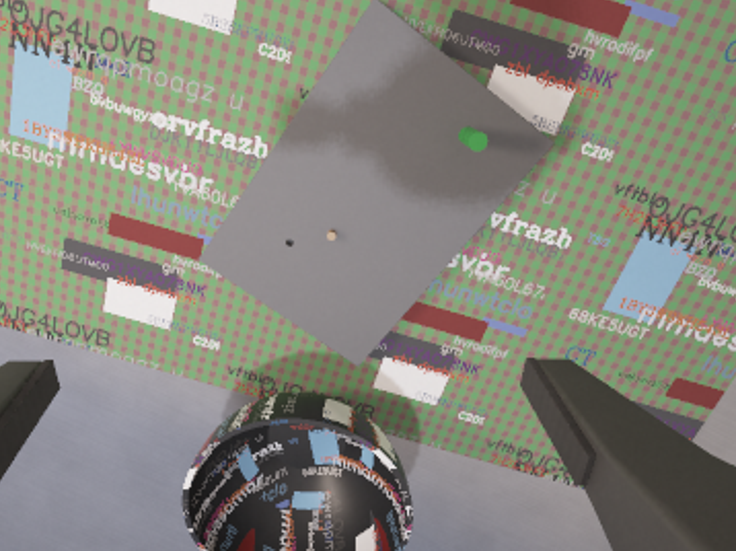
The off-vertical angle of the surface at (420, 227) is 90°.
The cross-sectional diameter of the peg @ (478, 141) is 1.0 centimetres.
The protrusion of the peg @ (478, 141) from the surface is 3.1 centimetres.
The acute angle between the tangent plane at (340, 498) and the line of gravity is 42°.
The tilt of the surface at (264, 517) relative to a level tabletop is 58°.
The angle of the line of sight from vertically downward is 21°.
